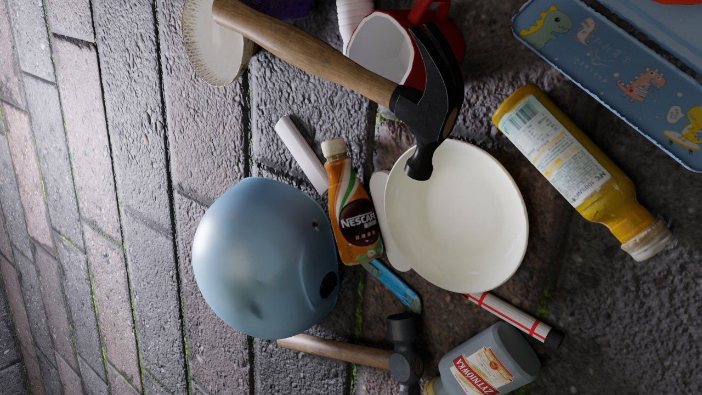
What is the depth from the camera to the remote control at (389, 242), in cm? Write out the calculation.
Opposite edges: (377, 171), (400, 271)
Actual size across the line of sight ~ 13.4 cm
Size in the image = sqrt((400 - 377)**2 + (271 - 171)**2) = 103 px
Focal length ~ 500 px
Distance = focal length * actual size / size in the image = 500 * 13.4 / 103 = 65.0 cm
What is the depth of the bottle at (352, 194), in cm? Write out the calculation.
Opposite edges: (332, 138), (365, 263)
Actual size across the line of sight ~ 17.1 cm
Size in the image = sqrt((365 - 332)**2 + (263 - 138)**2) = 129 px
Distance = focal length * actual size / size in the image = 500 * 17.1 / 129 = 66.3 cm
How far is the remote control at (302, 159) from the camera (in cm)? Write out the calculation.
Opposite edges: (279, 119), (327, 190)
Actual size across the line of sight ~ 12.5 cm
Size in the image = sqrt((327 - 279)**2 + (190 - 119)**2) = 86 px
Distance = focal length * actual size / size in the image = 500 * 12.5 / 86 = 72.7 cm
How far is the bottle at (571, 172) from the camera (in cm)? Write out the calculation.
Opposite edges: (506, 98), (659, 251)
Actual size across the line of sight ~ 20.0 cm
Size in the image = sqrt((659 - 506)**2 + (251 - 98)**2) = 216 px
Distance = focal length * actual size / size in the image = 500 * 20.0 / 216 = 46.3 cm
